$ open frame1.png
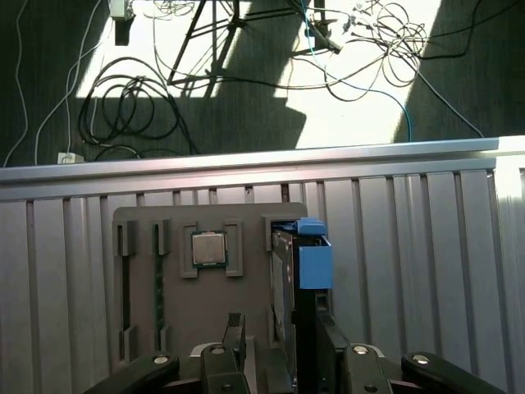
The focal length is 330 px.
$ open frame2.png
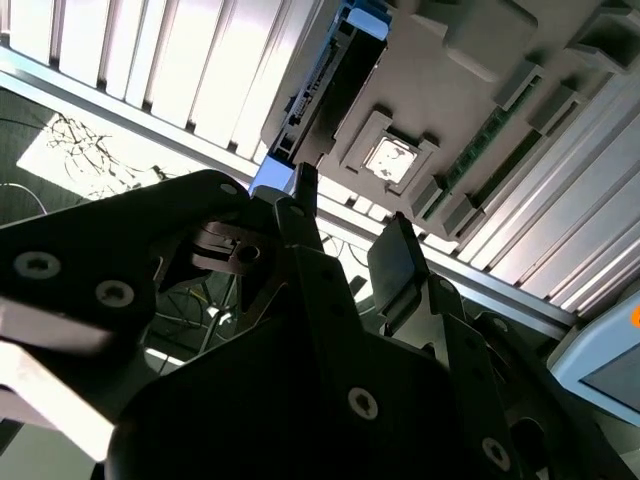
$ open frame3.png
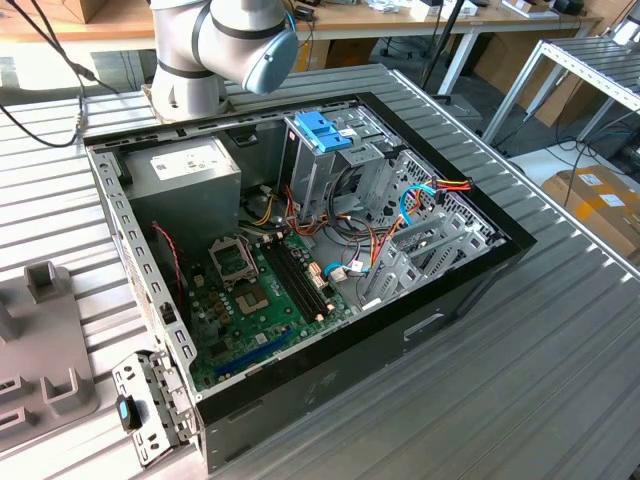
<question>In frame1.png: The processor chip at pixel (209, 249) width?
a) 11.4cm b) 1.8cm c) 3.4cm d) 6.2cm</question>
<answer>c</answer>
